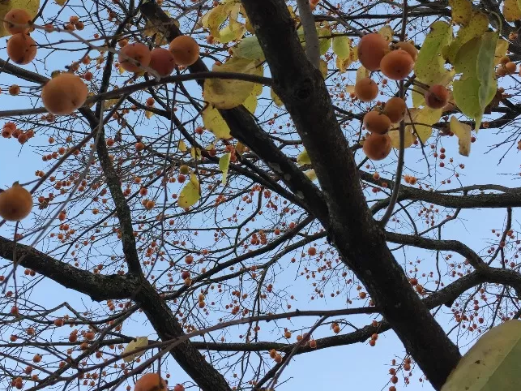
Does the ripe persimmon at (64, 94) stretch wider than 4 cm? No.
What is the depth value of the ripe persimmon at (64, 94) (centimeters)? Roughly 44.3 cm.
